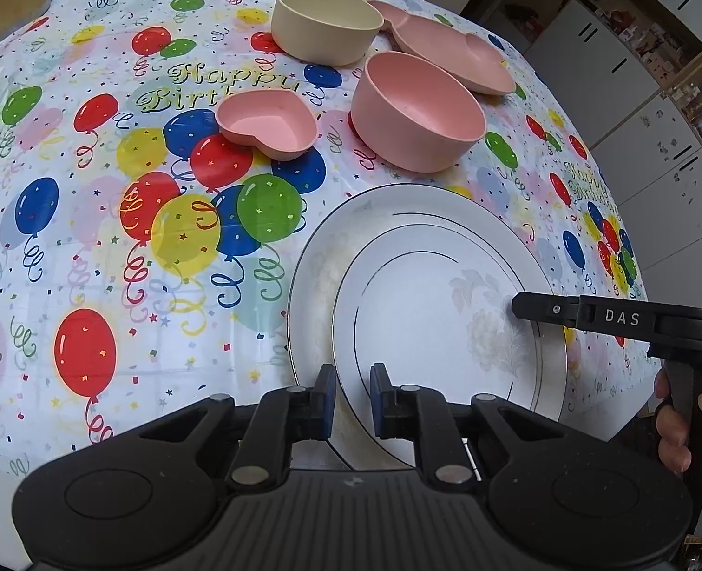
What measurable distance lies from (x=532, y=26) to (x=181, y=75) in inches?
114.23

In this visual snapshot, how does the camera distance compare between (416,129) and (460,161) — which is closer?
(416,129)

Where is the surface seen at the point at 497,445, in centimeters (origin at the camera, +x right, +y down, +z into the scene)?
(3.4, 3.7, 7.0)

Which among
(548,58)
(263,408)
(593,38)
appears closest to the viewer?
(263,408)

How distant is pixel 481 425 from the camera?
84 millimetres

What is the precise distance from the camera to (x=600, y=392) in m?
0.274

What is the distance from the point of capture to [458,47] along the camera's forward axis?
1.362 ft

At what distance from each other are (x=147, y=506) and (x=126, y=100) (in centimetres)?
28.8

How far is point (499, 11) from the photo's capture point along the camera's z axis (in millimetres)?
2109

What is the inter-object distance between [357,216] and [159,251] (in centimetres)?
11.9

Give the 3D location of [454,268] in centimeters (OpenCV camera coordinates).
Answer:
(6.9, -1.1, 22.4)

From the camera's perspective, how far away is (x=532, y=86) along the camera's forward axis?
1.637 ft

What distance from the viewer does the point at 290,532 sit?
44 mm

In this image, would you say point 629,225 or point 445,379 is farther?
point 629,225

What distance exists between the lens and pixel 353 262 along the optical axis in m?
0.192

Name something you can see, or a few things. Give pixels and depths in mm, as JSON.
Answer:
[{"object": "smaller white plate", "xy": [417, 314], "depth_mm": 200}, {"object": "larger plate", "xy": [319, 258], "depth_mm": 181}]

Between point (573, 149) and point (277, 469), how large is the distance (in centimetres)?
60.8

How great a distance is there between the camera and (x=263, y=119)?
24.0cm
